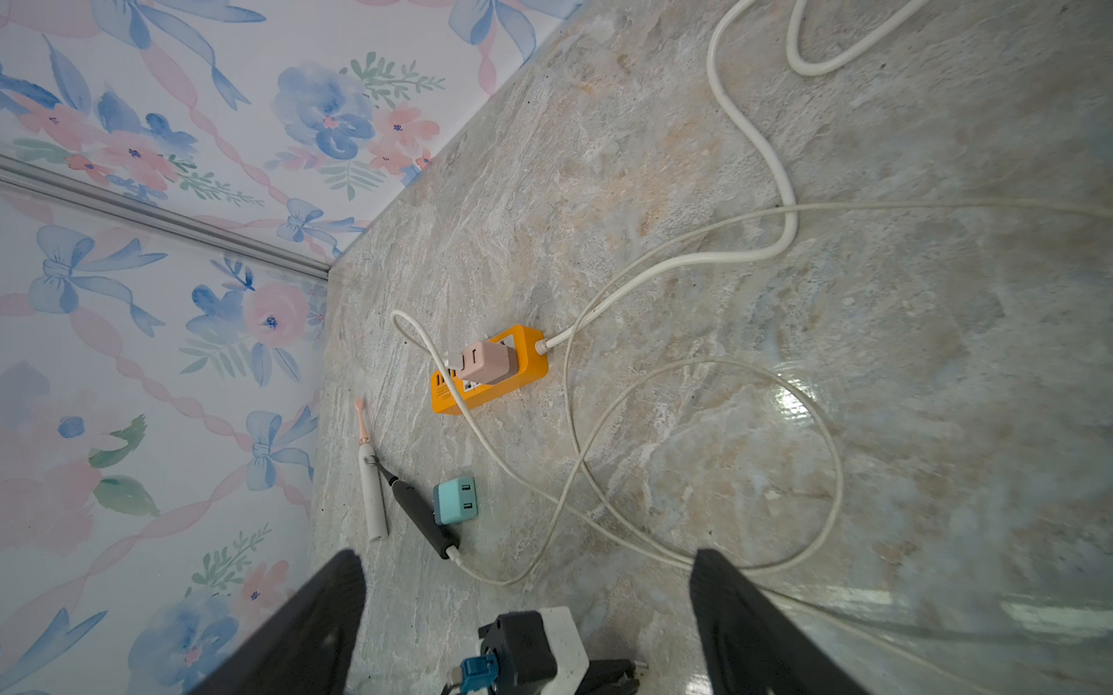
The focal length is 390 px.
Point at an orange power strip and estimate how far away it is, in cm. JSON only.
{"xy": [519, 339], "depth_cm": 38.7}
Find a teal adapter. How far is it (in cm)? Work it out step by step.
Position in the image: (454, 496)
Edges: (434, 503), (476, 498)
Span in pixels = √((476 - 434)² + (503 - 498)²) = 42 px
True span ≈ 4.9 cm
Distance = focal length × true span / span in pixels = 390 × 4.9 / 42 = 45.5 cm
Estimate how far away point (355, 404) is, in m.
0.646
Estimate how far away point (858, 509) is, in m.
0.221
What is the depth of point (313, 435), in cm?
84.2
